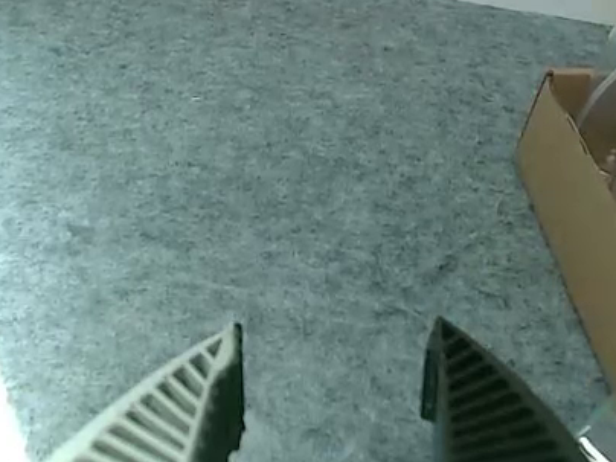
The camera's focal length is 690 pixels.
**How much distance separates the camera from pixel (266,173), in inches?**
12.8

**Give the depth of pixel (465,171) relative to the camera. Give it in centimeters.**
33.6

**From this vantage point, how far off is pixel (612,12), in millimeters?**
450

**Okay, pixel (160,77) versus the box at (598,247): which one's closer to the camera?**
box at (598,247)

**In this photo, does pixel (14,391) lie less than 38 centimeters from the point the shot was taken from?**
Yes.

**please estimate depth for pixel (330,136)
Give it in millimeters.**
348

